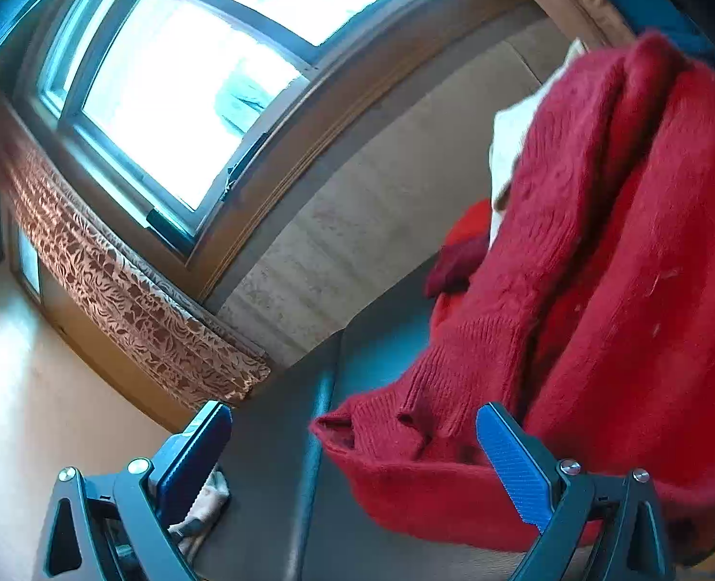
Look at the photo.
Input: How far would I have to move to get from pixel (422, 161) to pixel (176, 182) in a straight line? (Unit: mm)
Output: 783 millimetres
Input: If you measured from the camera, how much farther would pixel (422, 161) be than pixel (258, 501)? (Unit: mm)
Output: 235 millimetres
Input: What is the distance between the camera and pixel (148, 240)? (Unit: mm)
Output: 767 millimetres
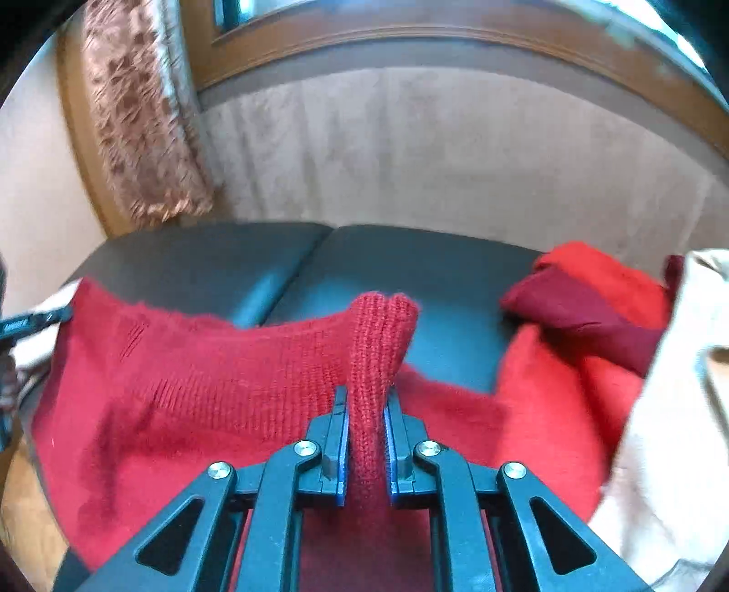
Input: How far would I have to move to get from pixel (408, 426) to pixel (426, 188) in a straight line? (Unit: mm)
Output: 562 millimetres
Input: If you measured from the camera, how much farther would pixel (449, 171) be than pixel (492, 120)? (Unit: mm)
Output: 104 millimetres
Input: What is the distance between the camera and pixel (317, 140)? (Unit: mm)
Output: 522 millimetres
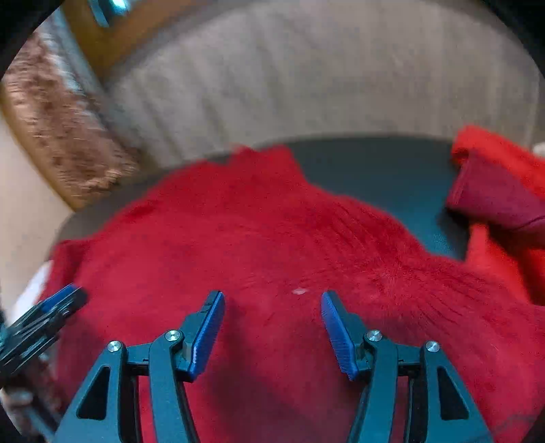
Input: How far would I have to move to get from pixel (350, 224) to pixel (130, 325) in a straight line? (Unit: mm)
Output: 196 millimetres
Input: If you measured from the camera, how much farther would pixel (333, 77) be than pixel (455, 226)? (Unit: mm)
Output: 218 millimetres
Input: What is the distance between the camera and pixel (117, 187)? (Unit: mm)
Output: 480 millimetres
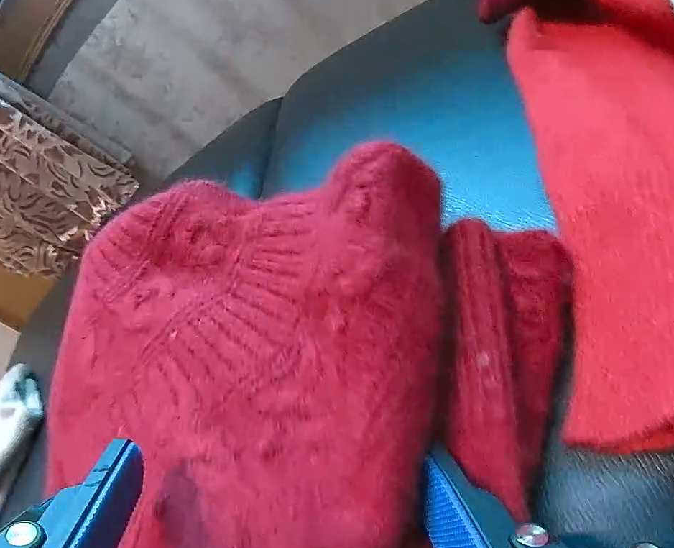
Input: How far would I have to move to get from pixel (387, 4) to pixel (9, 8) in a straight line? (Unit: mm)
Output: 641 millimetres
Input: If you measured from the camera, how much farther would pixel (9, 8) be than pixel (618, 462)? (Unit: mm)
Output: 416 millimetres
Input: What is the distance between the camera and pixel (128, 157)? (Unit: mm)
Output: 717 millimetres
